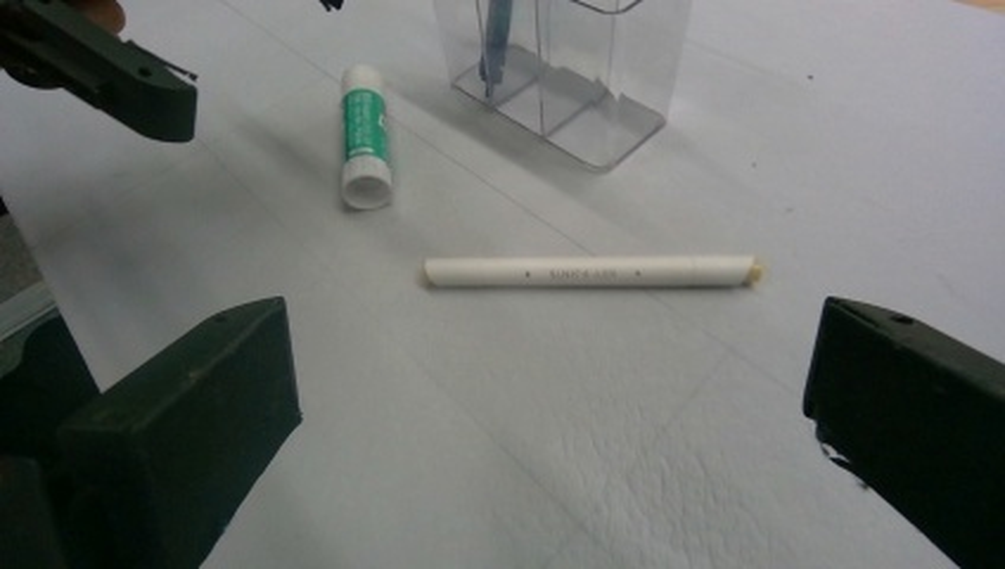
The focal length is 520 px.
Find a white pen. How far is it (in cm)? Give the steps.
Pixel: (591, 273)
Endpoints: (423, 272), (759, 272)
Apparent span = 759 - 423 = 336 px
True span ≈ 14.4 cm
Depth = focal length · true span / apparent span = 520 · 14.4 / 336 = 22.3 cm
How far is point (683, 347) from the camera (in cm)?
20.9
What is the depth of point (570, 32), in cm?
21.5
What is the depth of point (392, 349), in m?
0.223
